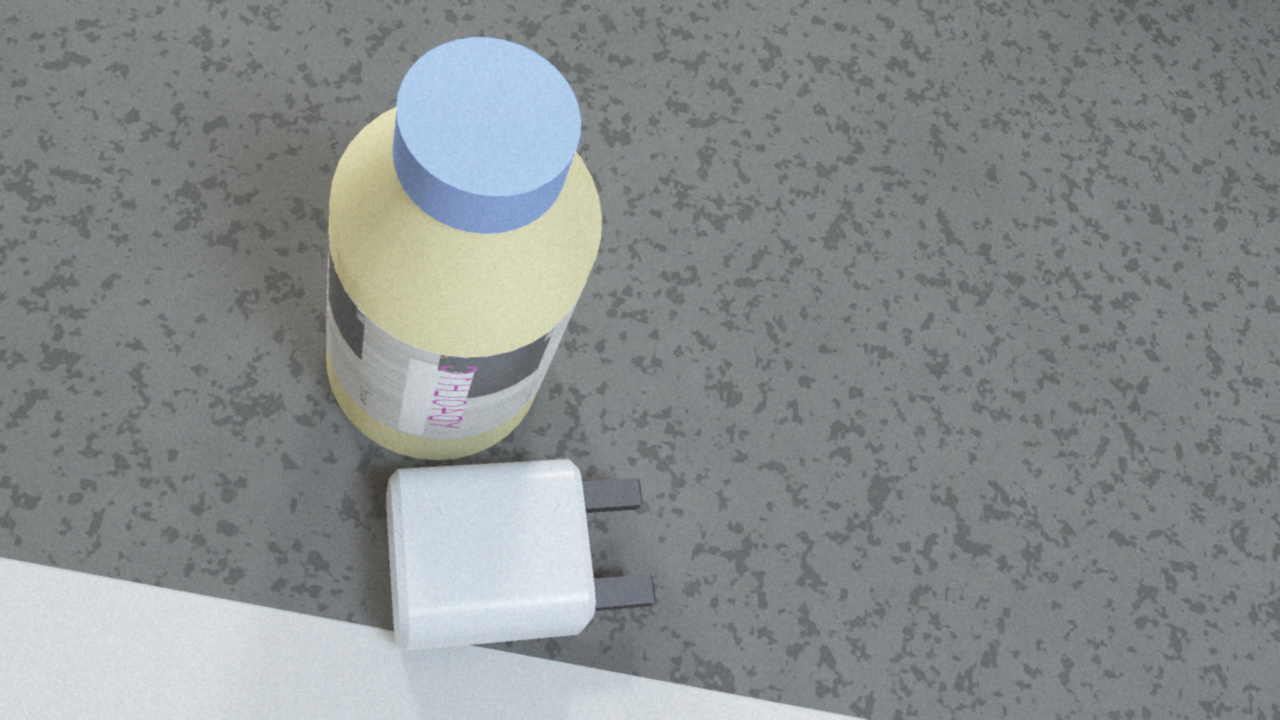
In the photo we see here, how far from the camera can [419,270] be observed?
0.224 meters

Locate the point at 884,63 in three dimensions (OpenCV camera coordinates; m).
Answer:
(0.070, -0.085, 0.371)

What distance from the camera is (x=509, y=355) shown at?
245mm

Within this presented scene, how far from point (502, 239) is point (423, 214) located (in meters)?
0.014

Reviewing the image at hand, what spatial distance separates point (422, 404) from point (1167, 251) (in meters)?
0.224

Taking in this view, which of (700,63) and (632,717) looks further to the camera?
(700,63)

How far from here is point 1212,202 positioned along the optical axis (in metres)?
0.379

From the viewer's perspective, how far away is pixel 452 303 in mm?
227

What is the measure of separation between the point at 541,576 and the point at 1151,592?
0.160 m

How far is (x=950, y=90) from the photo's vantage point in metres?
0.373

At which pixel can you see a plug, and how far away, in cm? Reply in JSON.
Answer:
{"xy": [501, 552], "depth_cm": 27.0}

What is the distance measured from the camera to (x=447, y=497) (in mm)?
271

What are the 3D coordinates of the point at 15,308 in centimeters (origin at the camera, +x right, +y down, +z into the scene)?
(-13.9, -1.1, 28.9)

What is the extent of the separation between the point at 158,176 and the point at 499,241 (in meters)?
0.128

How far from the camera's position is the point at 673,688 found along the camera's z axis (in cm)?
29.0

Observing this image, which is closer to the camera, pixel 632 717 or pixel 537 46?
pixel 632 717

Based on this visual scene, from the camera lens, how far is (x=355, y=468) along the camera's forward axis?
292 millimetres

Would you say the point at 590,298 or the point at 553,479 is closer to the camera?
the point at 553,479
